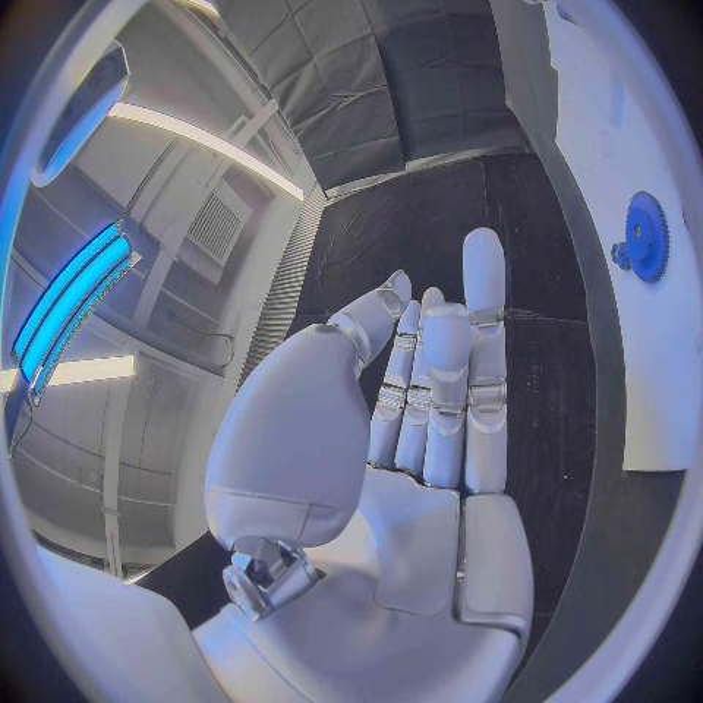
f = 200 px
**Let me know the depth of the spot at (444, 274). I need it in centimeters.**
Maybe 69.2 centimetres.

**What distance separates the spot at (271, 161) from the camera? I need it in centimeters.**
187.6 centimetres, roughly.

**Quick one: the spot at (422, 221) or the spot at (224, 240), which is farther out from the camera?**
The spot at (224, 240) is further.

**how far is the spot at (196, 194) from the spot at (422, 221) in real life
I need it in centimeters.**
I'd say 181.8 centimetres.

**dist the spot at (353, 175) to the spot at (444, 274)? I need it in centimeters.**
Roughly 78.1 centimetres.

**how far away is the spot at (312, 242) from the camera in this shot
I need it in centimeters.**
Looks like 121.6 centimetres.

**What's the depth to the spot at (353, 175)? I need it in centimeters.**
101.4 centimetres or so.

